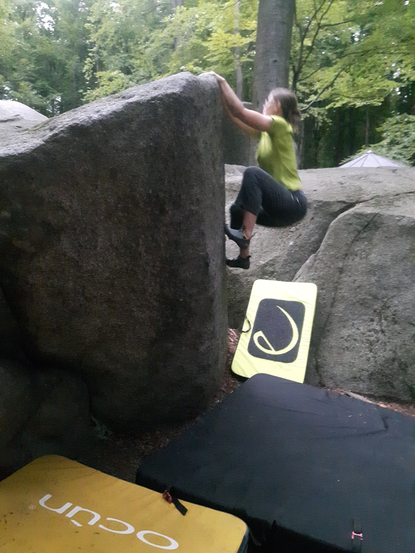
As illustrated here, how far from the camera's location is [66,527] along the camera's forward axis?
1548 mm

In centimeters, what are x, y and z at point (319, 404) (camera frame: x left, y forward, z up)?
(-72, 262, -82)

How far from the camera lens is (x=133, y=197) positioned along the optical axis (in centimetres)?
208

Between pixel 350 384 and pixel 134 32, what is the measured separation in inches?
268

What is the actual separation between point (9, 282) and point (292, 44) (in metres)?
6.31

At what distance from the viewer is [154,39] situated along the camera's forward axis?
693 centimetres

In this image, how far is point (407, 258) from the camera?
3.54 metres

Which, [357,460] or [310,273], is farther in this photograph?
[310,273]

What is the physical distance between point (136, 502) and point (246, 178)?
1883 mm

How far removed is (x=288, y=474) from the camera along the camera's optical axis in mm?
1954

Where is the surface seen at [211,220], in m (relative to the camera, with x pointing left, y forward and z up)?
(-0.02, 2.50, 0.34)

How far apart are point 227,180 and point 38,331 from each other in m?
3.30

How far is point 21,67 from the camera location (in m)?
6.18

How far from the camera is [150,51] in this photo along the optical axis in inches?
266

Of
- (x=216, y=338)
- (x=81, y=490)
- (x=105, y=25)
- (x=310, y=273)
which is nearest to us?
(x=81, y=490)

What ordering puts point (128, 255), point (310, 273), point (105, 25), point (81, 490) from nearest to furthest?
point (81, 490)
point (128, 255)
point (310, 273)
point (105, 25)

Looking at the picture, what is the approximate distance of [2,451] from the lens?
191 cm

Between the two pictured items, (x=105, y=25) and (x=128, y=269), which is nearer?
(x=128, y=269)

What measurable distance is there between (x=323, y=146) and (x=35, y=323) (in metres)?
11.5

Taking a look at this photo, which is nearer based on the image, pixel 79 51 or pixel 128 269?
pixel 128 269

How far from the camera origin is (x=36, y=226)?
1921 millimetres

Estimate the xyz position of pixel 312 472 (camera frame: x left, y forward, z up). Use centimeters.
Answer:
(-51, 196, -94)

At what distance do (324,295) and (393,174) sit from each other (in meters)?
2.24
